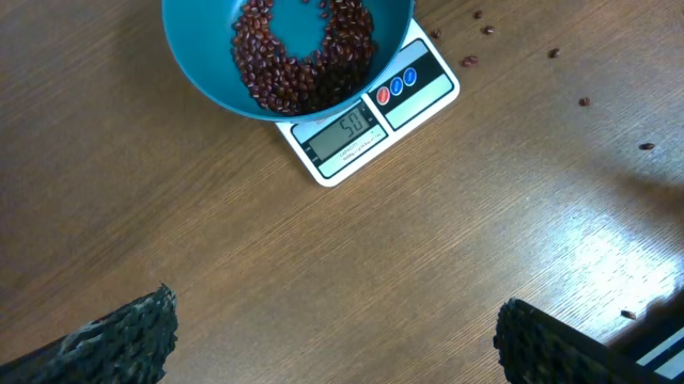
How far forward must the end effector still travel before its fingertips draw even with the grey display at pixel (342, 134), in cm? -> approx. 22.3 centimeters
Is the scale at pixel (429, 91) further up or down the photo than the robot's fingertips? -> up
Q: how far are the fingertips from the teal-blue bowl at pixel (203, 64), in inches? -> approx. 9.9 inches
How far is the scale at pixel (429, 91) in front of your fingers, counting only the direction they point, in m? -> approx. 0.243 meters
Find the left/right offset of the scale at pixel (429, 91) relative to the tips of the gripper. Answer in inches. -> right 3.0 inches
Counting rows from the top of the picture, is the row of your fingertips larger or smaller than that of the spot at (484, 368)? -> smaller
